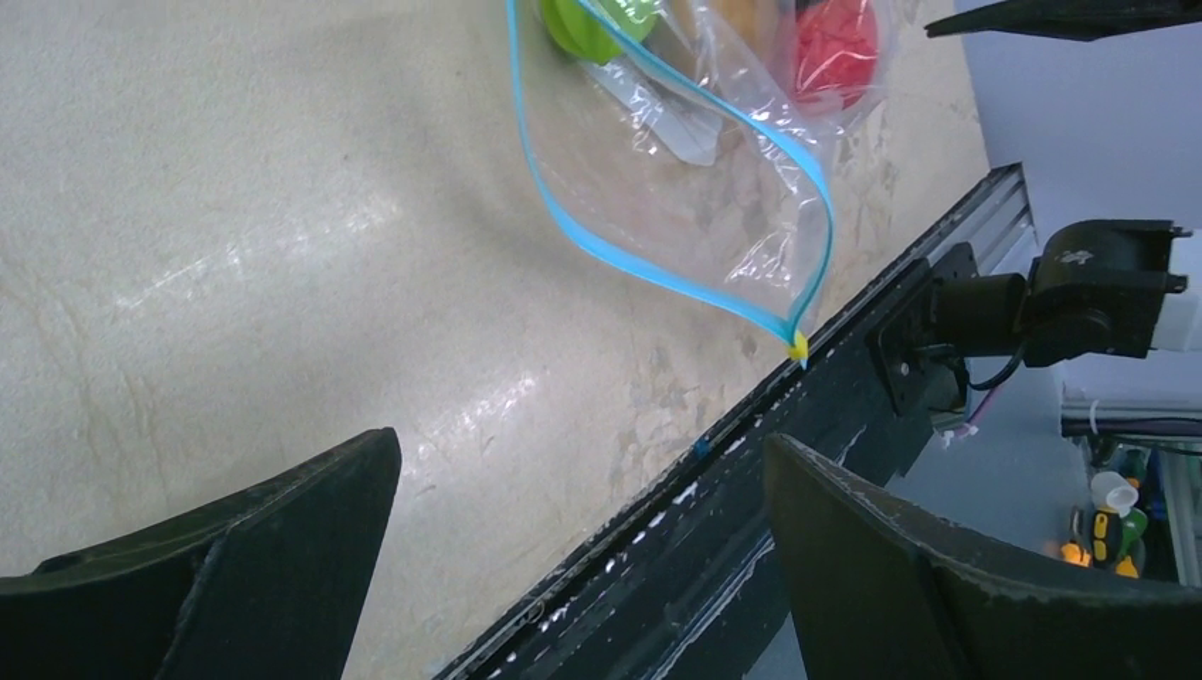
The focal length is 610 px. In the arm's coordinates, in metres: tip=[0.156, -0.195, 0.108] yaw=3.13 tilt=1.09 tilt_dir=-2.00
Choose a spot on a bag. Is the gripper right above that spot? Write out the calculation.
Bag: at (691, 99)
Going straight down, the gripper lands at: (415, 428)
Error right in the image ≈ 0.131 m
Error up in the image ≈ 0.167 m
Image right, in the arm's axes = (cos(yaw), sin(yaw)) = (cos(3.13), sin(3.13)) = (-1.000, 0.012)
Image up, in the arm's axes = (-sin(yaw), cos(yaw)) = (-0.012, -1.000)
Move = error right × image right + error up × image up = 0.131 × (-1.000, 0.012) + 0.167 × (-0.012, -1.000) = (-0.133, -0.165) m
Target = tip + move = (0.156, -0.195) + (-0.133, -0.165) = (0.023, -0.360) m
Length of the move = √((-0.133)² + (-0.165)²) = 0.212 m
Lined up (within 0.02 m)? 0.212 ≥ 0.02, so no
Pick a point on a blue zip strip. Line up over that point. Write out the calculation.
Blue zip strip: at (586, 240)
Going straight down, the gripper lands at: (415, 428)
Error right in the image ≈ 0.070 m
Error up in the image ≈ 0.083 m
Image right, in the arm's axes = (cos(yaw), sin(yaw)) = (cos(3.13), sin(3.13)) = (-1.000, 0.012)
Image up, in the arm's axes = (-sin(yaw), cos(yaw)) = (-0.012, -1.000)
Move = error right × image right + error up × image up = 0.070 × (-1.000, 0.012) + 0.083 × (-0.012, -1.000) = (-0.071, -0.082) m
Target = tip + move = (0.156, -0.195) + (-0.071, -0.082) = (0.085, -0.277) m
Length of the move = √((-0.071)² + (-0.082)²) = 0.108 m
Already lined up (within 0.02 m)? 0.108 ≥ 0.02, so no
